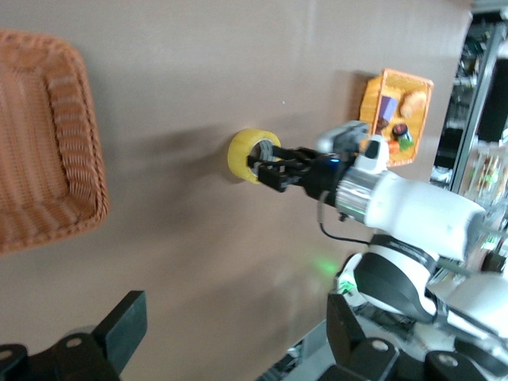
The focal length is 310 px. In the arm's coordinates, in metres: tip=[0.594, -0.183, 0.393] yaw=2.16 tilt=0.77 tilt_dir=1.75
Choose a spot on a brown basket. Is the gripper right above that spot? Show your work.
Brown basket: pixel (53, 192)
Spot straight below the gripper: (71, 169)
Error right in the picture: about -0.026 m
Error up in the picture: about -0.032 m
Picture right, in the arm's axes = (cos(yaw), sin(yaw)) = (cos(2.16), sin(2.16)) = (-0.556, 0.831)
Picture up, in the arm's axes = (-sin(yaw), cos(yaw)) = (-0.831, -0.556)
Move = error right * picture right + error up * picture up = -0.026 * (-0.556, 0.831) + (-0.032) * (-0.831, -0.556) = (0.041, -0.004) m
New position = tip + move = (0.594, -0.183) + (0.041, -0.004) = (0.635, -0.187) m
Distance to move = sqrt(0.041^2 + (-0.004)^2) = 0.041 m
Lined up (within 0.02 m)? 0.041 >= 0.02, so no
